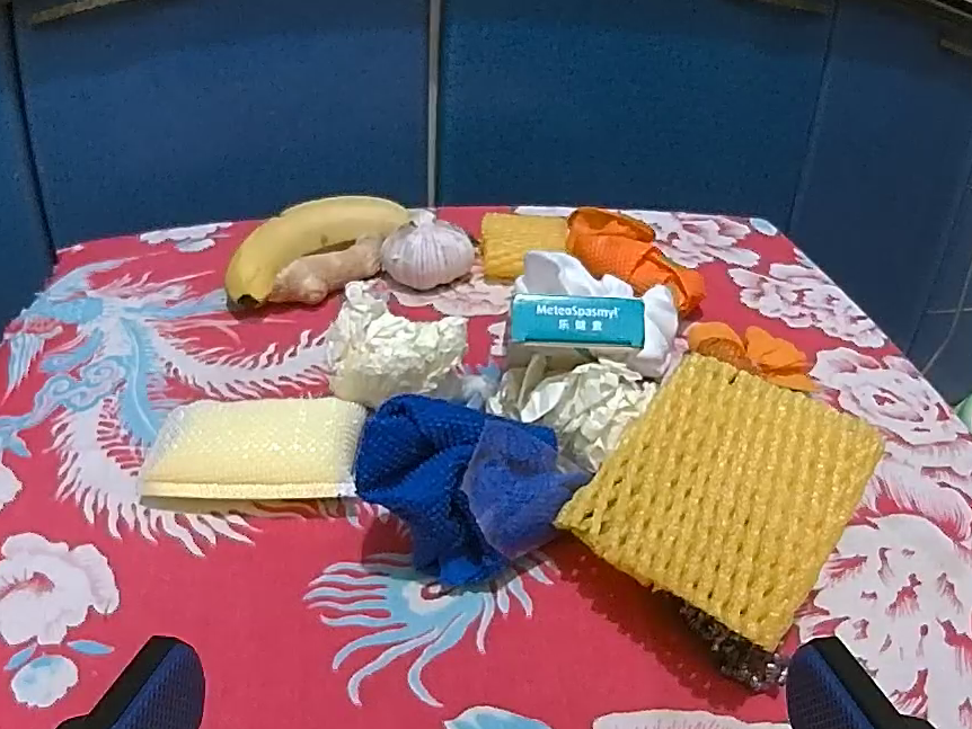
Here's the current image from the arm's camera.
In a depth map coloured red for near and blue for far, would the garlic bulb located at column 426, row 252 be bluer than the yellow sponge located at column 727, row 491?
(A) yes
(B) no
-> A
To move the view from the yellow sponge located at column 727, row 491 over to the garlic bulb located at column 426, row 252, should the camera pan left or right?
(A) right
(B) left
-> B
If someone pokes the left side of the banana located at column 307, row 228 from the camera's perspective, does it slide farther or closer with respect to the yellow sponge located at column 727, row 491?
(A) farther
(B) closer
-> B
If the camera pans left, does the banana located at column 307, row 228 leave the frame later or earlier than whatever is at the centre right now?
(A) earlier
(B) later
-> B
